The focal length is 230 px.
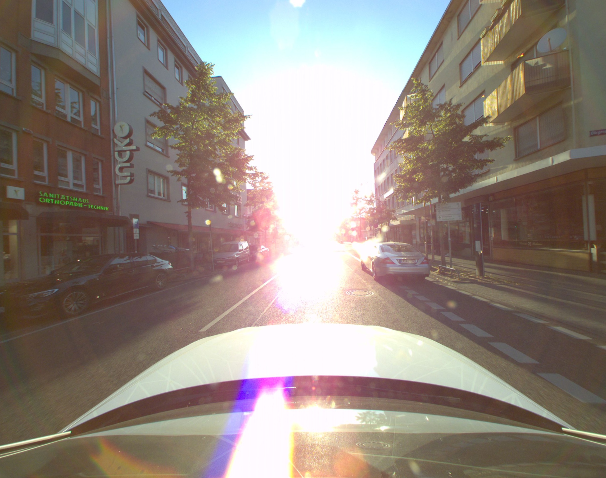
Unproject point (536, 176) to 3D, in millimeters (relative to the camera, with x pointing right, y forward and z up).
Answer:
(9260, 8891, 2461)

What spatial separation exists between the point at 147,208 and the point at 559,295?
18257 mm

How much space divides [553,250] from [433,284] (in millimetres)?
6033

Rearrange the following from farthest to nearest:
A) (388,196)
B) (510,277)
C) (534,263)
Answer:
(388,196)
(534,263)
(510,277)

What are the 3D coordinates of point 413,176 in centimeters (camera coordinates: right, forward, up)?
(438, 896, 246)

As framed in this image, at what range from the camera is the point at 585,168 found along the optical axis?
786 cm

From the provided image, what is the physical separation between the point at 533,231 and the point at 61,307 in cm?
1898

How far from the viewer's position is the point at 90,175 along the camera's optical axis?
10.7 m

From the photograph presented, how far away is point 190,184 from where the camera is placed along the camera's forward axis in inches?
408

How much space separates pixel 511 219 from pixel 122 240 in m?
22.5

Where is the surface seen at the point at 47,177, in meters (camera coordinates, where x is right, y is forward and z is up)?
(-9.93, 9.14, 2.37)

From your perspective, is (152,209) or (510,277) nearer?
(510,277)

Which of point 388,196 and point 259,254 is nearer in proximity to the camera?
point 259,254

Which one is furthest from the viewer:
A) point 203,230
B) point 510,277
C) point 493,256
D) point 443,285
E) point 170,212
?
point 203,230

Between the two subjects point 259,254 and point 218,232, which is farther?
point 259,254

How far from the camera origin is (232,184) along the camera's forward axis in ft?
39.5

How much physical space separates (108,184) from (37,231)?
12.3 feet

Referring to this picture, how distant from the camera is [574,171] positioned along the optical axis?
8192 mm

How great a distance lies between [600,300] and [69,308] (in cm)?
1223

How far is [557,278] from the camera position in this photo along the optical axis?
742 centimetres

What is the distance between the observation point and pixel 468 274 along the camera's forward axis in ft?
30.6

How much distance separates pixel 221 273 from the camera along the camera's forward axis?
12613 millimetres

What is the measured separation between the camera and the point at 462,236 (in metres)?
15.5
